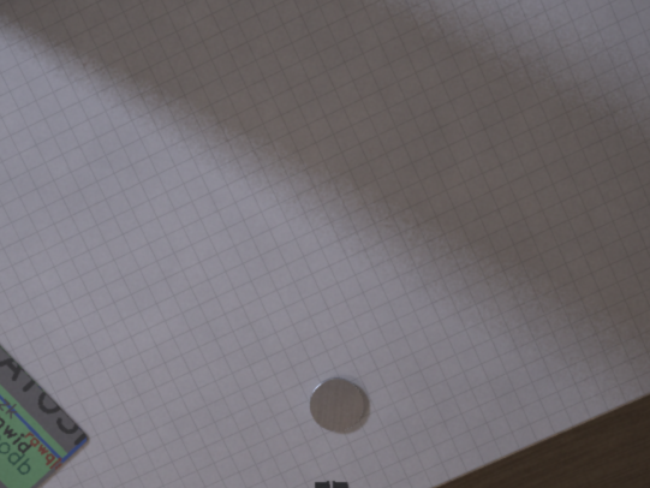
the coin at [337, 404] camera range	0.252 m
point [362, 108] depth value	0.245 m
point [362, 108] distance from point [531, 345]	0.127 m
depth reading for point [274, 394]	0.253 m
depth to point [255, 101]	0.243 m
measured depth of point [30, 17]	0.236 m
